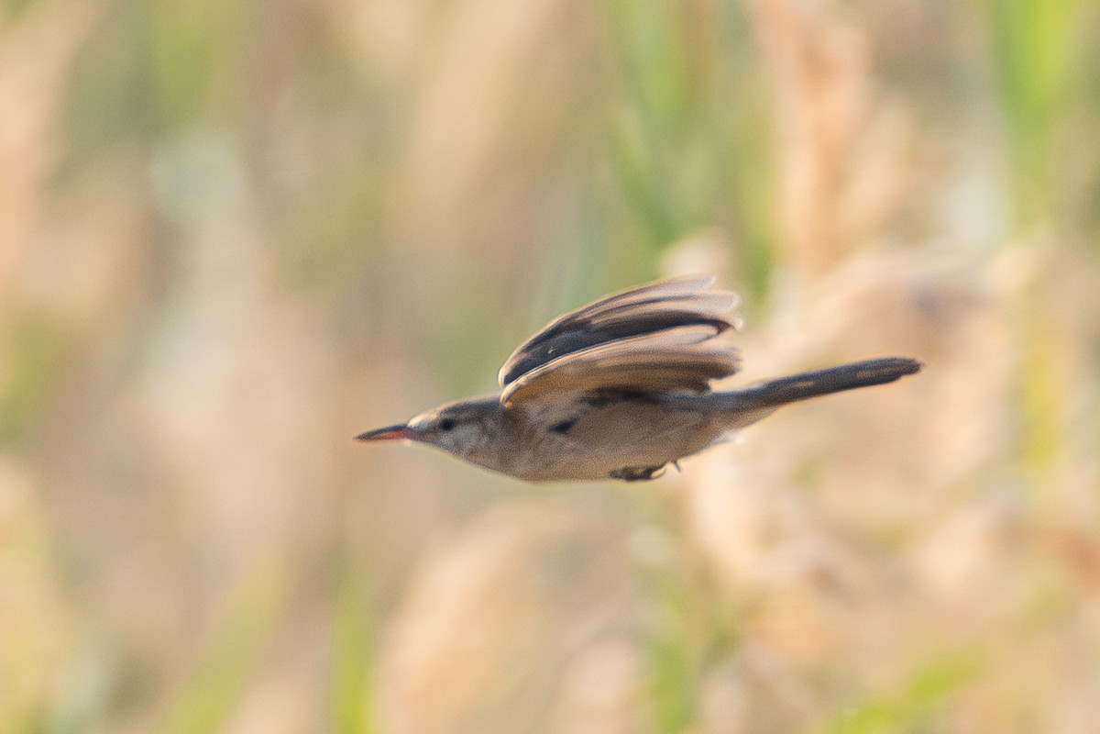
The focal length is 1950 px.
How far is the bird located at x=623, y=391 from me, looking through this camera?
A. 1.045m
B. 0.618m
B
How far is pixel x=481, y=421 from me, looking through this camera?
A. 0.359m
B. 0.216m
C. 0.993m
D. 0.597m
D
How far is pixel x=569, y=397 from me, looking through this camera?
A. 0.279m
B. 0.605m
B
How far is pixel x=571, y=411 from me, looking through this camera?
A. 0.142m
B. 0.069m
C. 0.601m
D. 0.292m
C
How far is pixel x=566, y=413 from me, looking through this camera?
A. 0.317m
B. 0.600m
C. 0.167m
B
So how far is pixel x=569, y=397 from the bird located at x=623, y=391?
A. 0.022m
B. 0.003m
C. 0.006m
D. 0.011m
A
